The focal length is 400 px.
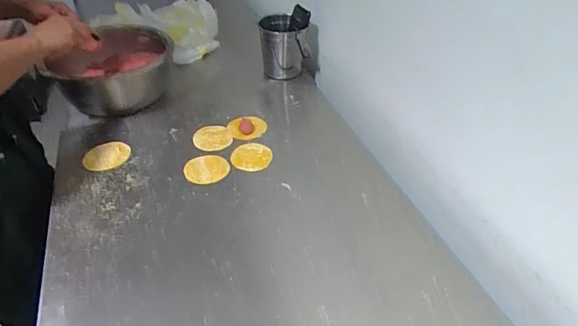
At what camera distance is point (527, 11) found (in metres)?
1.03

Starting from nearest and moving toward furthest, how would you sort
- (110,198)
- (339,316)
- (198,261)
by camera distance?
(339,316) < (198,261) < (110,198)

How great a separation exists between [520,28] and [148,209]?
104.0 centimetres

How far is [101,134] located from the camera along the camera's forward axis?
88.5 centimetres

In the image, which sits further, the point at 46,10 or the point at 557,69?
the point at 557,69

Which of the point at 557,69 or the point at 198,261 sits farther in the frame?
the point at 557,69

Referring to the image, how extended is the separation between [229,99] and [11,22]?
515 millimetres

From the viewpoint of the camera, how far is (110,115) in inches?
36.85

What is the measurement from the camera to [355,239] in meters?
0.64

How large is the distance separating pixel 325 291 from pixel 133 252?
30.7cm

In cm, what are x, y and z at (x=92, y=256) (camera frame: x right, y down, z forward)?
(-30.8, 14.6, 62.8)

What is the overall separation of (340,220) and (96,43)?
724 millimetres

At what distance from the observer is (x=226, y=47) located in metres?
1.15

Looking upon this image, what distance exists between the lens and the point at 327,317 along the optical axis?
54.7 centimetres

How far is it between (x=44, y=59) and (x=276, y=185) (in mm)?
540

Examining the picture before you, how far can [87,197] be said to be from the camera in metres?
0.72

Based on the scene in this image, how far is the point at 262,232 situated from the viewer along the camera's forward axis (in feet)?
2.15

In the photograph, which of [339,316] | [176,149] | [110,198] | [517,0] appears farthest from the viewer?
[517,0]

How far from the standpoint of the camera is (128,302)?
569 millimetres

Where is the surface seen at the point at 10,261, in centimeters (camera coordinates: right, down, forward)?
(-51.2, 18.1, 73.7)

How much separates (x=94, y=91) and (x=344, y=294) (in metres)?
0.69

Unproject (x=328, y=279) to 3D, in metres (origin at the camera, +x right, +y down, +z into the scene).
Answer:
(0.059, 0.171, 0.592)

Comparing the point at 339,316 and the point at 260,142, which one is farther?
the point at 260,142
